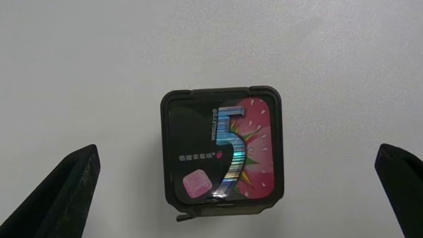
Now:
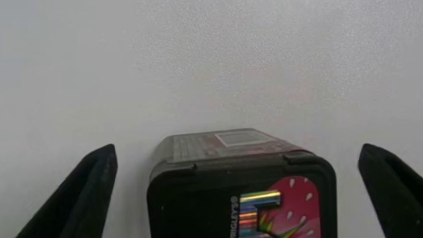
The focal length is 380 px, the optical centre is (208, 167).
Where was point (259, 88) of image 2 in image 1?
[255, 74]
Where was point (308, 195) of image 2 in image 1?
[262, 111]
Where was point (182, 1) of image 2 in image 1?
[200, 9]
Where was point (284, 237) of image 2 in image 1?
[246, 138]
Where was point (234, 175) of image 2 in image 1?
[215, 95]
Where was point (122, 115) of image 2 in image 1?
[151, 91]
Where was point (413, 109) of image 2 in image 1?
[379, 95]
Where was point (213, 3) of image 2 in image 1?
[223, 11]
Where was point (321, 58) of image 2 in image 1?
[304, 53]
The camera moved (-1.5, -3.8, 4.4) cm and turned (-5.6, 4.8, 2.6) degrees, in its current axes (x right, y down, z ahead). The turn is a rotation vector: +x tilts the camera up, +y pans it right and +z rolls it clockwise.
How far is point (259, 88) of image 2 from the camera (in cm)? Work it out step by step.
Same point in image 1: (255, 74)
Lens distortion: small
Without the rotation = (255, 74) rotated by (5.6, -4.8, -2.6) degrees = (219, 33)
Parallax in y = 33 - 88 = -55 px
Pixels from centre = 33 - 167 = -134 px
Depth = (focal length × move down - pixels from centre × move ahead) / parallax = (380 × (-3.8) - (-134) × 4.4) / (-55) = (-1444 - (-589.6)) / (-55) = -854.4 / (-55) = 15.5 cm
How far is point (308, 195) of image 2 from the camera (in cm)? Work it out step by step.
Same point in image 1: (262, 111)
Lens distortion: small
Without the rotation = (262, 111) rotated by (5.6, -4.8, -2.6) degrees = (227, 71)
Parallax in y = 71 - 195 = -124 px
Pixels from centre = 71 - 167 = -96 px
Depth = (focal length × move down - pixels from centre × move ahead) / parallax = (380 × (-3.8) - (-96) × 4.4) / (-124) = (-1444 - (-422.4)) / (-124) = -1021.6 / (-124) = 8.2 cm
